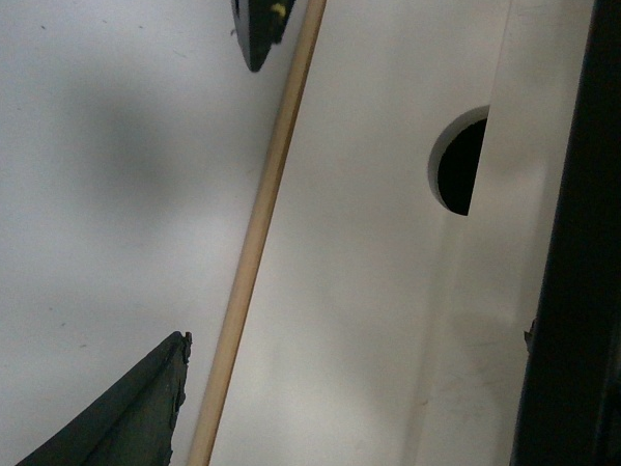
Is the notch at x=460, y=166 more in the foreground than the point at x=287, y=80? Yes
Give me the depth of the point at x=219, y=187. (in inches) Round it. Approx. 8 inches
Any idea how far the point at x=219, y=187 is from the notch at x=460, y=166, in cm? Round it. Approx. 11 centimetres
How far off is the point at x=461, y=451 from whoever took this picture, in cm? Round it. Approx. 12 centimetres
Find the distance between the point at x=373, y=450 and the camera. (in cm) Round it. Approx. 14 centimetres
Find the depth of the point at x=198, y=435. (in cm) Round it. Approx. 20 centimetres
